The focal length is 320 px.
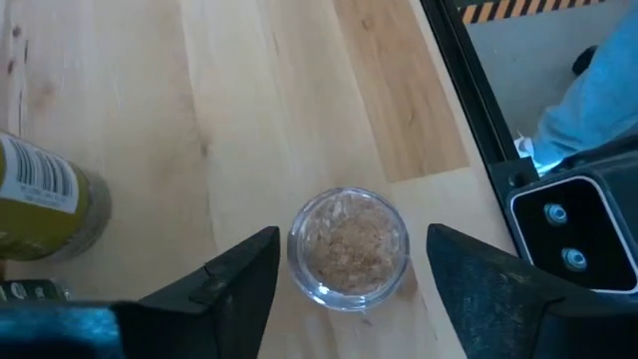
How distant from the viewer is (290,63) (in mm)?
179

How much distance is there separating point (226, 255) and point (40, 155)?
3.94 inches

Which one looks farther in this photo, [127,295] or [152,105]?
[152,105]

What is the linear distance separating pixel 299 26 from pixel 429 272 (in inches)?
5.96

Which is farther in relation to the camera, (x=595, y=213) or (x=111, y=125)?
(x=111, y=125)

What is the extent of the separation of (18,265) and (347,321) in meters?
0.148

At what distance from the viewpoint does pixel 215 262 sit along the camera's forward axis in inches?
3.01

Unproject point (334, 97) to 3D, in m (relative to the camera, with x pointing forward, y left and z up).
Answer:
(0.175, -0.007, 0.046)

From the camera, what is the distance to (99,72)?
170 mm

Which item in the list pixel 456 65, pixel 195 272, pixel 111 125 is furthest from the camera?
pixel 456 65

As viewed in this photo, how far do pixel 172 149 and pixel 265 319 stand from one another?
107mm

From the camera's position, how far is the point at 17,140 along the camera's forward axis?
0.118m

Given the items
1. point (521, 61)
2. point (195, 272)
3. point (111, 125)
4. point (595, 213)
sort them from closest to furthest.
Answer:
point (195, 272) → point (595, 213) → point (111, 125) → point (521, 61)

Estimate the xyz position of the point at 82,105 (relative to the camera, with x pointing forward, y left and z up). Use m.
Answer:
(0.164, 0.123, 0.040)

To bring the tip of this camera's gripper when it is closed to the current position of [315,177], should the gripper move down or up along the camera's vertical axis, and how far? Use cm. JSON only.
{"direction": "up", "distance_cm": 2.2}

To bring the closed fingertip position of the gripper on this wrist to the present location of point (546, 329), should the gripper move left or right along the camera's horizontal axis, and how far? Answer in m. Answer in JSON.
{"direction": "right", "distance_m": 0.029}

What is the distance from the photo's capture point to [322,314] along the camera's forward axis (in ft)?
0.475

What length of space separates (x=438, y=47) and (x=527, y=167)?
3.32 inches

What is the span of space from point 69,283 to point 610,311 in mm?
182

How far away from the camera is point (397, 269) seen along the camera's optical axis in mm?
110

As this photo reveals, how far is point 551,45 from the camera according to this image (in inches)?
45.93

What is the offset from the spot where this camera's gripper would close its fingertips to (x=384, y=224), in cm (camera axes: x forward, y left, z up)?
(0.1, -1.1, 0.5)

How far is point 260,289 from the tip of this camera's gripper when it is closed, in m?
0.038

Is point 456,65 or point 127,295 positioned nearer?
point 127,295

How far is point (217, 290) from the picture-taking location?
0.063 m

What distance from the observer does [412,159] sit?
16.8 cm

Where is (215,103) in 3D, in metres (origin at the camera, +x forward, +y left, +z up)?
(0.169, 0.055, 0.041)
